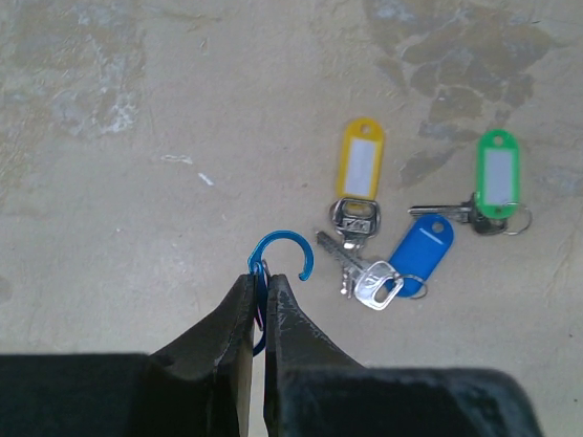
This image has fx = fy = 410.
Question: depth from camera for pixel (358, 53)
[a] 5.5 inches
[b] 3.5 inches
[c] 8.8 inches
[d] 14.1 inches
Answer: [c]

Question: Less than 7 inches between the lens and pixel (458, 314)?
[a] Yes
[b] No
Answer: [b]

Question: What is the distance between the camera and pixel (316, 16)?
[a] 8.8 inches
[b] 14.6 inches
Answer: [a]

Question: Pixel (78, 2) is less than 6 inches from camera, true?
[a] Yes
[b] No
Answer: [b]

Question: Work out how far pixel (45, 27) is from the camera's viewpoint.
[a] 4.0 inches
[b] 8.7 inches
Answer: [b]

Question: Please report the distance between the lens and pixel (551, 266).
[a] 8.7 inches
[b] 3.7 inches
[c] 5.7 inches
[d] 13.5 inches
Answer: [a]

